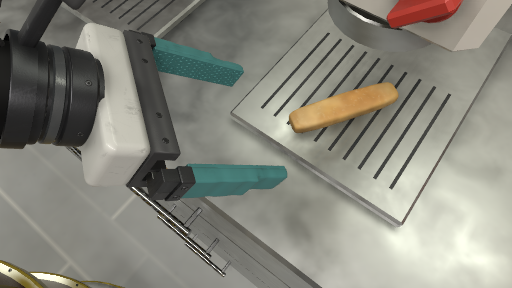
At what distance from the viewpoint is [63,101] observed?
0.199m

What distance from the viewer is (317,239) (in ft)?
1.241

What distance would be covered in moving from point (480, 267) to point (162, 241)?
1084 millimetres

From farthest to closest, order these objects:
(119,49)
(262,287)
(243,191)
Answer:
(262,287), (243,191), (119,49)

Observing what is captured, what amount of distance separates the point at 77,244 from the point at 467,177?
127.6 cm

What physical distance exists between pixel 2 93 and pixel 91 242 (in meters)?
1.235

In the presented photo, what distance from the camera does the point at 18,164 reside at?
1.416 m

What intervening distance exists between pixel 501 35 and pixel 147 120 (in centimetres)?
50.9

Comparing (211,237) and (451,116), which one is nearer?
(451,116)

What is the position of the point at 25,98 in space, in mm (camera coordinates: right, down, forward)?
(-122, -24, 183)

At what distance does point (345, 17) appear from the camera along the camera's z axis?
26.7 cm

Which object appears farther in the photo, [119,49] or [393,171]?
[393,171]

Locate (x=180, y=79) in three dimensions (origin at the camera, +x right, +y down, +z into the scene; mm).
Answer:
(-105, -90, 485)

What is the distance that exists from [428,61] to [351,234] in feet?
0.861

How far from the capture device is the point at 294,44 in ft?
1.616

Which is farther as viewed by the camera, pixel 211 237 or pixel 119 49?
pixel 211 237

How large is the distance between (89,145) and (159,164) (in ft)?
0.149

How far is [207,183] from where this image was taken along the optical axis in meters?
0.243

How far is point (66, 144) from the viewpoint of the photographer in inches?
8.66

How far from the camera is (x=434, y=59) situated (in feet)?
1.545

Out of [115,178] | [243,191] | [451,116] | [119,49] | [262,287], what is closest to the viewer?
[115,178]

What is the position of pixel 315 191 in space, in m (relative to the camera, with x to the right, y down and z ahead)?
(0.069, 0.055, 0.404)

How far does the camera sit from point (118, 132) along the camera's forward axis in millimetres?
206
